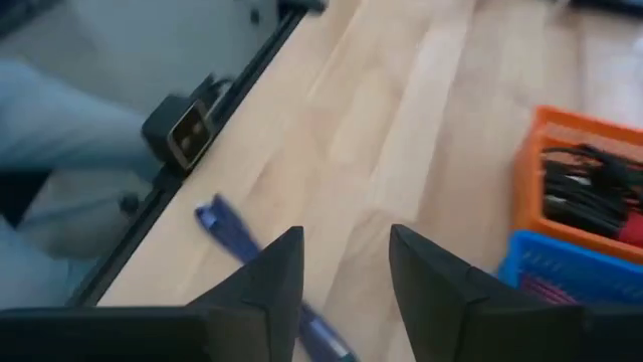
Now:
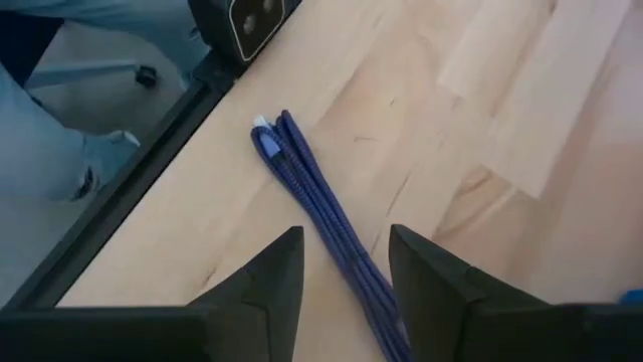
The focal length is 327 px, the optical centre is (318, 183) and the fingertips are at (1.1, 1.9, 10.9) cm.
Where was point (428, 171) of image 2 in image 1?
[330, 217]
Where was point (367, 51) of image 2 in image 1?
[275, 146]
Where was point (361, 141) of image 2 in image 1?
[278, 205]
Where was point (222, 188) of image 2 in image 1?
[177, 257]
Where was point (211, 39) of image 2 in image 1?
[163, 157]
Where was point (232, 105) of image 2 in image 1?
[181, 198]
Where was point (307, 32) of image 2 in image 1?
[232, 142]
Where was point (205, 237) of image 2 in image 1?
[166, 294]
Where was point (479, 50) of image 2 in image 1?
[354, 131]
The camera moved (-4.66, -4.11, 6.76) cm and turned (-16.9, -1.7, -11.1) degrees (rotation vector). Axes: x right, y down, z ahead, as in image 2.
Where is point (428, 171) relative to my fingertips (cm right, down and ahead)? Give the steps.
In image 1: (330, 217)
Lens distortion: small
Without the rotation = (330, 217) rotated by (16.9, 1.7, 11.1) degrees = (343, 123)
Shift in x = 343 - 428 = -85 px
Pixels from centre = 343 - 318 = 25 px
Depth = (focal length · move right - pixels from centre · move ahead) / shift = (327 · (-4.66) - 25 · 6.76) / (-85) = (-1523.82 - 169) / (-85) = -1692.82 / (-85) = 19.9 cm
Right of the camera = (x - centre x) · depth / focal length = (428 - 318) · 19.9 / 327 = 6.7 cm
Down from the camera = (y - centre y) · depth / focal length = (171 - 183) · 19.9 / 327 = -0.7 cm
Offset = (right, down, depth) - fingertips = (6.7, -0.7, 19.9) - (1.1, 1.9, 10.9) = (5.6, -2.6, 9.0) cm
Between the fingers? no
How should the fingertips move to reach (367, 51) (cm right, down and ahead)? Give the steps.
In image 1: (275, 146)
Lens distortion: small
Without the rotation = (275, 146) rotated by (16.9, 1.7, 11.1) degrees = (300, 35)
Shift in x = 300 - 367 = -67 px
Pixels from centre = 300 - 318 = -18 px
Depth = (focal length · move right - pixels from centre · move ahead) / shift = (327 · (-4.66) - (-18) · 6.76) / (-67) = (-1523.82 - (-121.68)) / (-67) = -1402.14 / (-67) = 20.9 cm
Right of the camera = (x - centre x) · depth / focal length = (367 - 318) · 20.9 / 327 = 3.1 cm
Down from the camera = (y - centre y) · depth / focal length = (51 - 183) · 20.9 / 327 = -8.4 cm
Offset = (right, down, depth) - fingertips = (3.1, -8.4, 20.9) - (1.1, 1.9, 10.9) = (2.0, -10.3, 10.0) cm
Between the fingers? no
